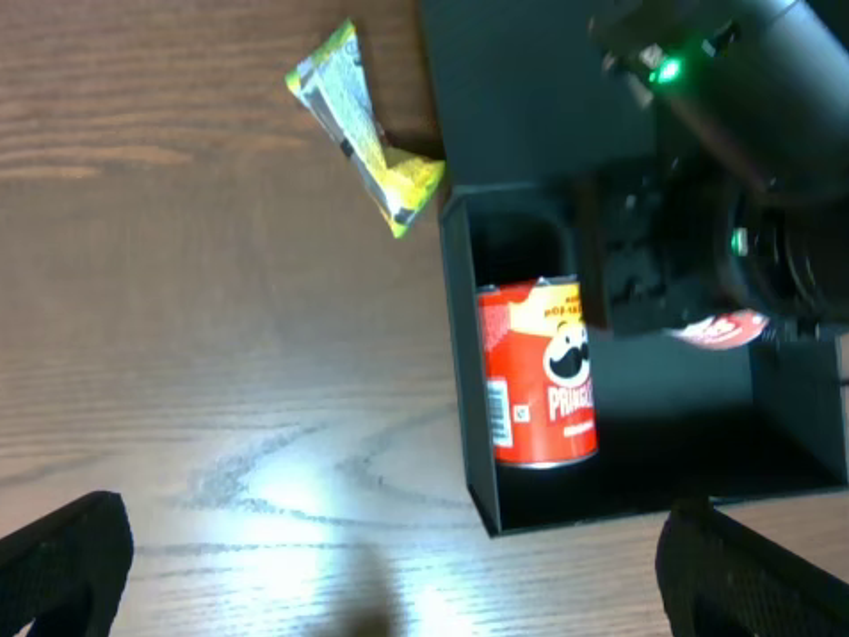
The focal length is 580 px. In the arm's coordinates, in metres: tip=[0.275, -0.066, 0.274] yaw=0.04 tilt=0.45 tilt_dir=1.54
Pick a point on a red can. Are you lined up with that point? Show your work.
Red can: pixel (534, 331)
Spot straight below the gripper: (374, 367)
Gap right in the picture ≈ 0.083 m
Gap up in the picture ≈ 0.027 m
Picture right, in the arm's axes = (cos(yaw), sin(yaw)) = (cos(0.04), sin(0.04)) = (0.999, 0.040)
Picture up, in the arm's axes = (-sin(yaw), cos(yaw)) = (-0.040, 0.999)
Move = gap right × picture right + gap up × picture up = 0.083 × (0.999, 0.040) + 0.027 × (-0.040, 0.999) = (0.082, 0.030) m
New position = tip + move = (0.275, -0.066) + (0.082, 0.030) = (0.357, -0.036) m
Length of the move = √(0.082² + 0.030²) = 0.087 m
Lined up (within 0.02 m)? 0.087 ≥ 0.02, so no
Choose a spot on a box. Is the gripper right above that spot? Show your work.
Box: pixel (719, 420)
Spot straight below the gripper: (374, 367)
Gap right in the picture ≈ 0.231 m
Gap up in the picture ≈ -0.034 m
Picture right, in the arm's axes = (cos(yaw), sin(yaw)) = (cos(0.04), sin(0.04)) = (0.999, 0.040)
Picture up, in the arm's axes = (-sin(yaw), cos(yaw)) = (-0.040, 0.999)
Move = gap right × picture right + gap up × picture up = 0.231 × (0.999, 0.040) + (-0.034) × (-0.040, 0.999) = (0.232, -0.025) m
New position = tip + move = (0.275, -0.066) + (0.232, -0.025) = (0.507, -0.091) m
Length of the move = √(0.232² + (-0.025)²) = 0.233 m
Lined up (within 0.02 m)? 0.233 ≥ 0.02, so no
